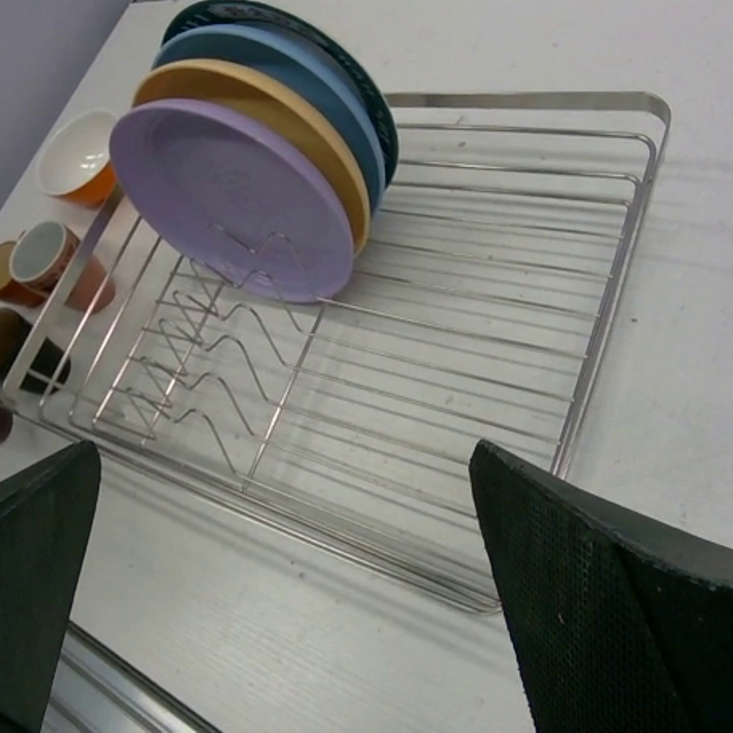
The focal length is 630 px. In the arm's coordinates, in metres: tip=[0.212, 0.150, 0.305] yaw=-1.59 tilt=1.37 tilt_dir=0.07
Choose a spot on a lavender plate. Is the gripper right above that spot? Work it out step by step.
Lavender plate: pixel (220, 186)
Where the gripper would land: (488, 583)
Offset right in the image ≈ -0.134 m
Offset up in the image ≈ 0.272 m
Image right, in the arm's axes = (cos(yaw), sin(yaw)) = (cos(-1.59), sin(-1.59)) = (-0.019, -1.000)
Image up, in the arm's axes = (-sin(yaw), cos(yaw)) = (1.000, -0.019)
Move = offset right × image right + offset up × image up = -0.134 × (-0.019, -1.000) + 0.272 × (1.000, -0.019) = (0.275, 0.129) m
New position = tip + move = (0.212, 0.150) + (0.275, 0.129) = (0.487, 0.279) m
Length of the move = √(0.275² + 0.129²) = 0.304 m
Lined up (within 0.02 m)? 0.304 ≥ 0.02, so no
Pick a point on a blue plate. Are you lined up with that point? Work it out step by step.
Blue plate: pixel (278, 55)
Where the gripper would land: (488, 583)
Offset right in the image ≈ -0.051 m
Offset up in the image ≈ 0.284 m
Image right, in the arm's axes = (cos(yaw), sin(yaw)) = (cos(-1.59), sin(-1.59)) = (-0.019, -1.000)
Image up, in the arm's axes = (-sin(yaw), cos(yaw)) = (1.000, -0.019)
Move = offset right × image right + offset up × image up = -0.051 × (-0.019, -1.000) + 0.284 × (1.000, -0.019) = (0.285, 0.046) m
New position = tip + move = (0.212, 0.150) + (0.285, 0.046) = (0.497, 0.196) m
Length of the move = √(0.285² + 0.046²) = 0.289 m
Lined up (within 0.02 m)? 0.289 ≥ 0.02, so no
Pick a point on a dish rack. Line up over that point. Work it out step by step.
Dish rack: pixel (328, 421)
Where the gripper would land: (488, 583)
Offset right in the image ≈ -0.101 m
Offset up in the image ≈ 0.123 m
Image right, in the arm's axes = (cos(yaw), sin(yaw)) = (cos(-1.59), sin(-1.59)) = (-0.019, -1.000)
Image up, in the arm's axes = (-sin(yaw), cos(yaw)) = (1.000, -0.019)
Move = offset right × image right + offset up × image up = -0.101 × (-0.019, -1.000) + 0.123 × (1.000, -0.019) = (0.125, 0.099) m
New position = tip + move = (0.212, 0.150) + (0.125, 0.099) = (0.337, 0.249) m
Length of the move = √(0.125² + 0.099²) = 0.159 m
Lined up before moving (within 0.02 m)? 0.159 ≥ 0.02, so no
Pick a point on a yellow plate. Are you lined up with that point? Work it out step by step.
Yellow plate: pixel (238, 87)
Where the gripper would land: (488, 583)
Offset right in the image ≈ -0.078 m
Offset up in the image ≈ 0.270 m
Image right, in the arm's axes = (cos(yaw), sin(yaw)) = (cos(-1.59), sin(-1.59)) = (-0.019, -1.000)
Image up, in the arm's axes = (-sin(yaw), cos(yaw)) = (1.000, -0.019)
Move = offset right × image right + offset up × image up = -0.078 × (-0.019, -1.000) + 0.270 × (1.000, -0.019) = (0.271, 0.073) m
New position = tip + move = (0.212, 0.150) + (0.271, 0.073) = (0.483, 0.223) m
Length of the move = √(0.271² + 0.073²) = 0.281 m
Lined up (within 0.02 m)? 0.281 ≥ 0.02, so no
